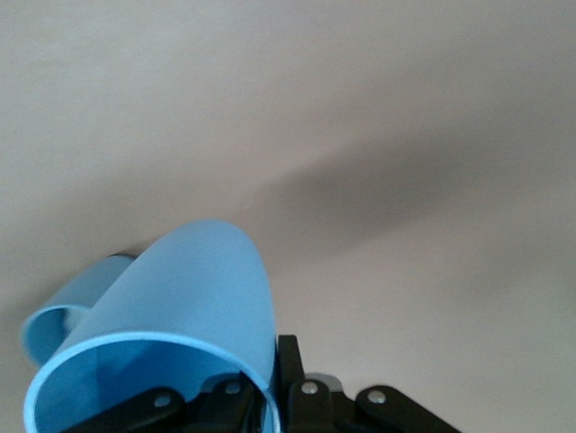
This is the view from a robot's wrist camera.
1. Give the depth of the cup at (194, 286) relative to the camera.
around 13.3 cm
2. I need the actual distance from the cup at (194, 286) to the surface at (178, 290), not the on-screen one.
around 0.6 cm
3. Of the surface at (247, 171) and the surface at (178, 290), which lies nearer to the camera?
the surface at (178, 290)
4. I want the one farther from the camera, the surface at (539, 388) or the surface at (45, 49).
the surface at (539, 388)
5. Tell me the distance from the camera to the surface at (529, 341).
around 46.3 cm
